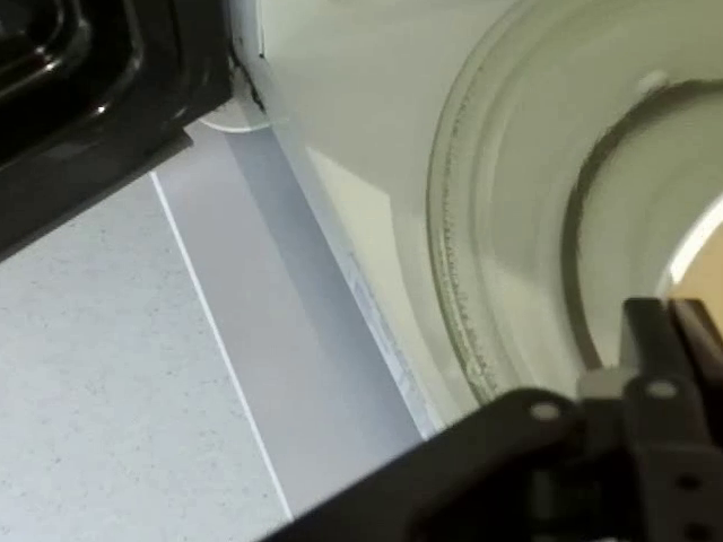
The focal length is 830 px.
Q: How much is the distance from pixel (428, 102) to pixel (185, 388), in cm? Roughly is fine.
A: 60 cm
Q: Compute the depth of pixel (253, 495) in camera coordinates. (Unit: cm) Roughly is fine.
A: 78 cm
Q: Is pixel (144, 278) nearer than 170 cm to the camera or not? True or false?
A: true
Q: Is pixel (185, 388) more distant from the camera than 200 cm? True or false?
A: false
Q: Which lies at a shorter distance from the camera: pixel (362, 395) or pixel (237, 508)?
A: pixel (362, 395)
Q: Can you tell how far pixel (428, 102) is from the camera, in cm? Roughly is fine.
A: 28 cm
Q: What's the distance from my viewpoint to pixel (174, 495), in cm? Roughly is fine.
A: 78 cm
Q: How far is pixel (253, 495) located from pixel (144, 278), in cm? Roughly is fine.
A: 24 cm
